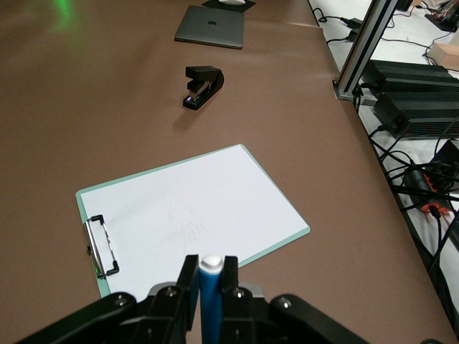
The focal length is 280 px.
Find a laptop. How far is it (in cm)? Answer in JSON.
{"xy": [204, 25], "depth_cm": 93.1}
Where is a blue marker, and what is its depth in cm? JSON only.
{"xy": [211, 265], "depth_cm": 15.0}
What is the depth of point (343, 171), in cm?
54.8
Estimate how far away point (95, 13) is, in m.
0.915
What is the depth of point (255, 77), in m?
0.756
